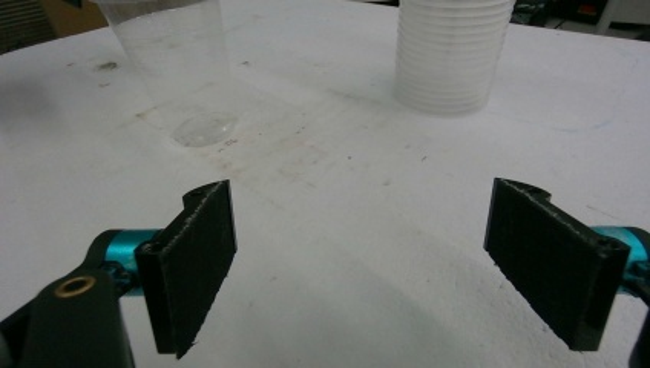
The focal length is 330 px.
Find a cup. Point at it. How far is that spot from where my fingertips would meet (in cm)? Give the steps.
Where the fingertips would meet: pixel (351, 203), depth ≈ 11.2 cm
Cup: pixel (453, 29), depth ≈ 19.6 cm
Forward = object depth - fingertip depth = 19.6 - 11.2 = 8.4 cm
Right of the fingertips ≈ 6.7 cm
Down from the fingertips ≈ -9.8 cm
Straight-line distance = √(forward² + right² + down²) = √(8.4² + 6.7² + (-9.8)²) = 14.5 cm
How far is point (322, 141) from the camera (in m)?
0.220
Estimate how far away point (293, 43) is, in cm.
37.2
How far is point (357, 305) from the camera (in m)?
0.132
